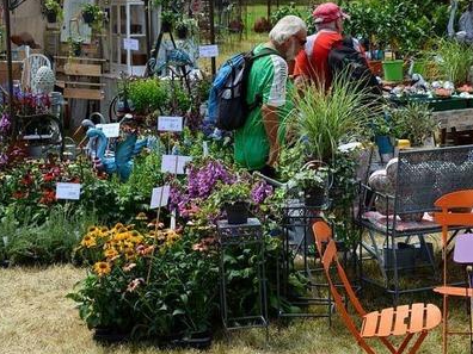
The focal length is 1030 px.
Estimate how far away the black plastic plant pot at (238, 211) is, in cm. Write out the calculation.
Edge pixels: (225, 212), (249, 212)
Physical size ≈ 12.3 cm
Size in pixels = 249 − 225 = 24 px
Distance = focal length × physical size ÷ size in pixels = 1030 × 12.3 ÷ 24 = 527.9 cm
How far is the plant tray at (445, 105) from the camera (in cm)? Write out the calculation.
Edge pixels: (428, 106), (467, 102)
Physical size ≈ 32.6 cm
Size in pixels = √((467 − 428)² + (106 − 102)²) = 39 px
Distance = focal length × physical size ÷ size in pixels = 1030 × 32.6 ÷ 39 = 861.0 cm
